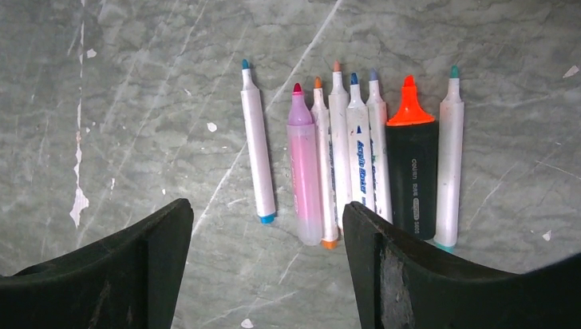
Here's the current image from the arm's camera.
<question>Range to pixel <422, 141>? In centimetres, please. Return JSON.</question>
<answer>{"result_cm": 20.0}</answer>
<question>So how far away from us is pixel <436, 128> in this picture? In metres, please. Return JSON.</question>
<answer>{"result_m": 0.201}</answer>
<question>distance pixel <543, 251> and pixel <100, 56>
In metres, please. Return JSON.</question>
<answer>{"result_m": 0.327}</answer>
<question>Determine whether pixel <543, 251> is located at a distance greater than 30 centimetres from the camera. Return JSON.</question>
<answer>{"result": false}</answer>
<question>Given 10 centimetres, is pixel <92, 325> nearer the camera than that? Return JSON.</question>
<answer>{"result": true}</answer>
